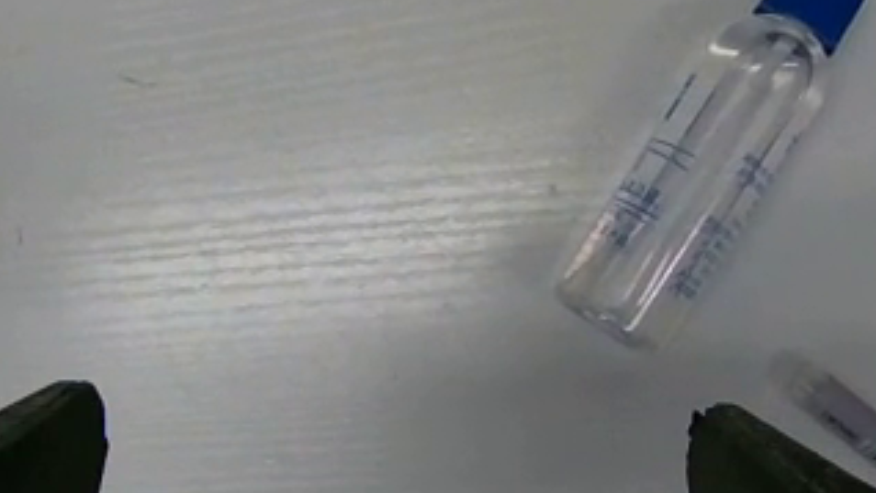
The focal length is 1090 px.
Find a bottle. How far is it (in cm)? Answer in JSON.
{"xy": [657, 246], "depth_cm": 27.1}
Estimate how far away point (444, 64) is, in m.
0.297
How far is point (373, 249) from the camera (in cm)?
30.0
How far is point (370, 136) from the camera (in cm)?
29.9
